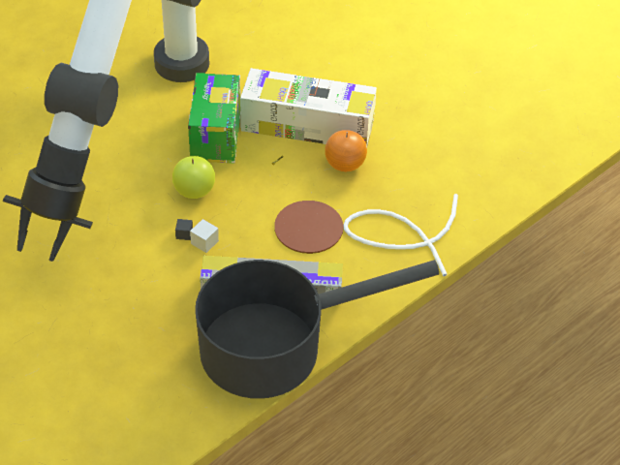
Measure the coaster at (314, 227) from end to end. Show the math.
Physical size ≈ 10.4 cm
Edges: (274, 227), (343, 227)
Size in the image = 343 - 274 = 69 px
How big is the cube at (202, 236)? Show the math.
Physical size ≈ 4.2 cm
Edges: (194, 245), (214, 225)
Size in the image = √((214 - 194)² + (245 - 225)²) = 28 px
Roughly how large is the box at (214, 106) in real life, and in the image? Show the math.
Physical size ≈ 14.1 cm
Edges: (212, 161), (216, 74)
Size in the image = √((216 - 212)² + (161 - 74)²) = 87 px
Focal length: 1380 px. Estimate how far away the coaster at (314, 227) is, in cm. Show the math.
Distance from the camera = focal length · physical size / size in the image = 1380 · 10.4 / 69 = 208.0 cm
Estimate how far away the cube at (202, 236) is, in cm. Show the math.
Distance from the camera = focal length · physical size / size in the image = 1380 · 4.2 / 28 = 207.0 cm
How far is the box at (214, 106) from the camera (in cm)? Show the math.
Distance from the camera = focal length · physical size / size in the image = 1380 · 14.1 / 87 = 223.7 cm
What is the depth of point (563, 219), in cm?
329.3
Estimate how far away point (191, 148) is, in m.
2.143
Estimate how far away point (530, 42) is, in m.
2.371
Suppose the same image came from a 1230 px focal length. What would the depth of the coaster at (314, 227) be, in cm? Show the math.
Distance from the camera = focal length · physical size / size in the image = 1230 · 10.4 / 69 = 185.4 cm
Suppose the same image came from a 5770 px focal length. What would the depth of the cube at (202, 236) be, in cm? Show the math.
Distance from the camera = focal length · physical size / size in the image = 5770 · 4.2 / 28 = 865.5 cm
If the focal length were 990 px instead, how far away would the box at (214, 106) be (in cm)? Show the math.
Distance from the camera = focal length · physical size / size in the image = 990 · 14.1 / 87 = 160.4 cm
